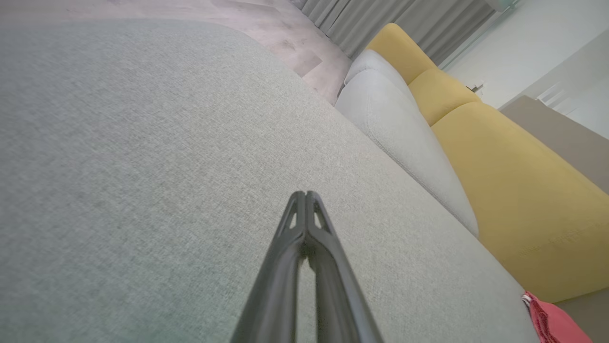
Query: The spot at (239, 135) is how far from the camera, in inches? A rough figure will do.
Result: 8 in
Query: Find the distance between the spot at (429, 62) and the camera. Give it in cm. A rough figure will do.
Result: 245 cm
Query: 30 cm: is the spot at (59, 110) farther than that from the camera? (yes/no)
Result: no
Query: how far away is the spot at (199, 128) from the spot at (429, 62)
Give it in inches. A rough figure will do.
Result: 116 in
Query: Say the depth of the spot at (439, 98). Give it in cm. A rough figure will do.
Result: 170 cm
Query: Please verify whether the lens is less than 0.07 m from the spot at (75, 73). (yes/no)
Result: no
